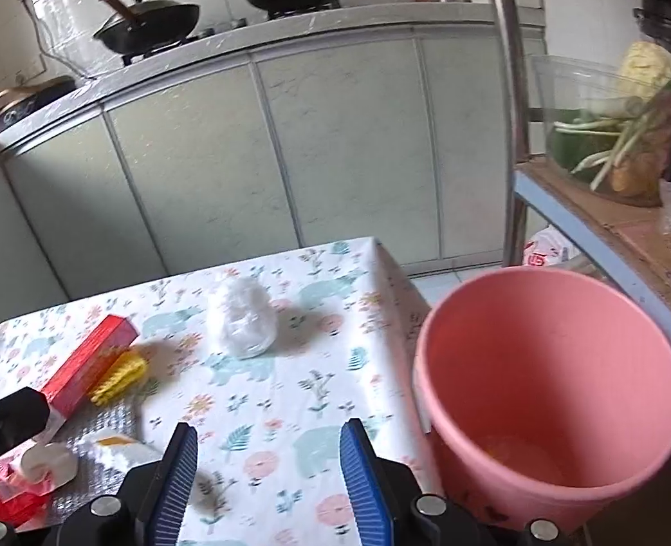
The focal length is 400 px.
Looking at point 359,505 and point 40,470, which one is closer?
point 359,505

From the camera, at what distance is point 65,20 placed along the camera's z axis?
105.3 centimetres

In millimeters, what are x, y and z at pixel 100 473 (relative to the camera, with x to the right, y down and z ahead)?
(-159, 135, 211)

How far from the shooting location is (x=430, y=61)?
85.2 centimetres

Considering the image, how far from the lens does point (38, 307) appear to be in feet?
2.980

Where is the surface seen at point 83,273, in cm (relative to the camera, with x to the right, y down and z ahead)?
(-75.7, -2.0, 103.3)

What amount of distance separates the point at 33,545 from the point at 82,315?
1.405 feet

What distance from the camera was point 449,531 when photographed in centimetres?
6.5

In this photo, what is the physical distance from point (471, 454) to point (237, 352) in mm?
192

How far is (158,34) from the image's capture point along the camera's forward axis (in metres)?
0.910

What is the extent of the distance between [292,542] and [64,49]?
1.735m

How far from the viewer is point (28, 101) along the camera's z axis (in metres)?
0.831

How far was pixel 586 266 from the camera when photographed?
1.649 ft

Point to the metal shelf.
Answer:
[666, 265]

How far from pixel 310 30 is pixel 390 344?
2.580 feet

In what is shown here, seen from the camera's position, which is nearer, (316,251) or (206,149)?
(316,251)

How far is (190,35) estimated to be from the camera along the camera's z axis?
3.744ft

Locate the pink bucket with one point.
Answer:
(550,381)

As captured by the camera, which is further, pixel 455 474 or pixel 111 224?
pixel 111 224
